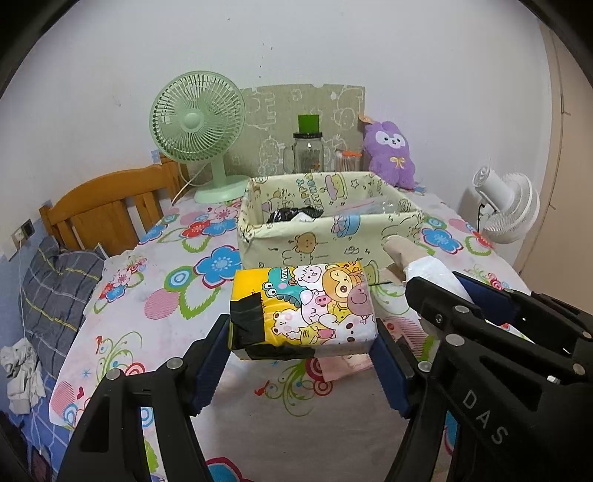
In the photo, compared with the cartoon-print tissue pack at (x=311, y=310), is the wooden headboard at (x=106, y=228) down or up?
Up
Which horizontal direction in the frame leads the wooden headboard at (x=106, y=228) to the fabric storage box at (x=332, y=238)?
Right
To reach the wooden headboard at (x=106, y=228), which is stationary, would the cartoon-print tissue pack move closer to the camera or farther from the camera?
Farther
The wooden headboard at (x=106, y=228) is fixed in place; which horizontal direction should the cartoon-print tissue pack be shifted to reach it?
Left
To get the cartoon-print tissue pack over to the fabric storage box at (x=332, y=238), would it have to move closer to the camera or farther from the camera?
Farther
